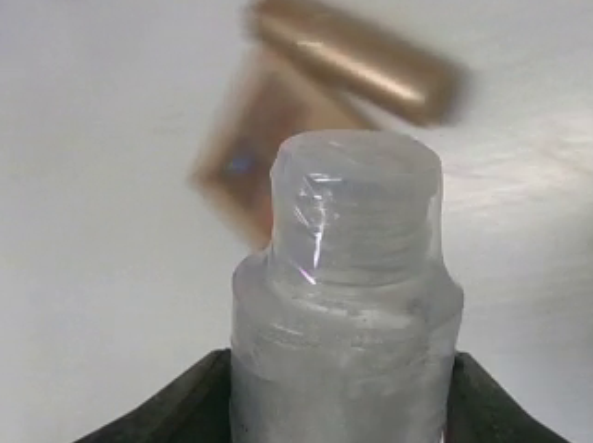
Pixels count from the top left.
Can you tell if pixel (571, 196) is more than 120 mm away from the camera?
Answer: Yes.
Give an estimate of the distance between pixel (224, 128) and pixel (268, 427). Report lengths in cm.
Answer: ~19.0 cm.
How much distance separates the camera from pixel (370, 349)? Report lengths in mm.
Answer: ~118 mm.
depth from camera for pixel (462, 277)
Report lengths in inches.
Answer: ~9.5 in.
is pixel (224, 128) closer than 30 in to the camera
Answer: Yes.
